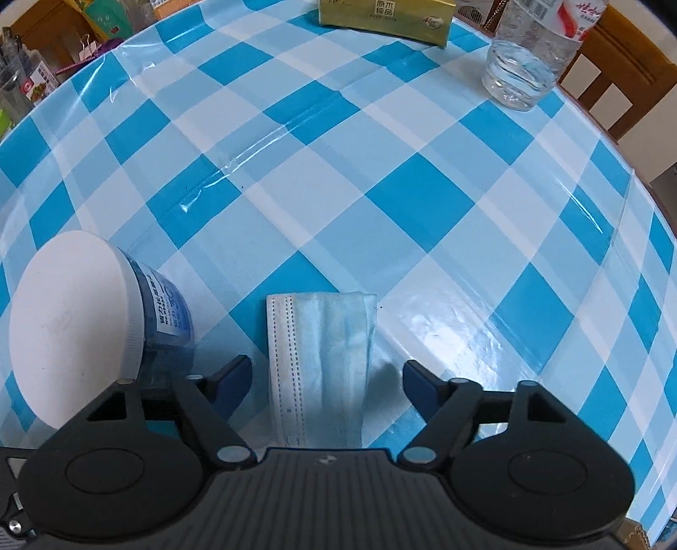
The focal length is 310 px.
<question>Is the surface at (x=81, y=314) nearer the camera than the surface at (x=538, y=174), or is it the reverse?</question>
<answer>The surface at (x=81, y=314)</answer>
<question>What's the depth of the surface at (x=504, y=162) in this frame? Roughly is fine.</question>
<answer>0.21m</answer>
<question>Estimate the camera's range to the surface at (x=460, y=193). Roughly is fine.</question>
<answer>0.20m</answer>
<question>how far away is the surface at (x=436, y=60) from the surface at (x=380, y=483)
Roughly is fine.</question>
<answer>0.34m</answer>
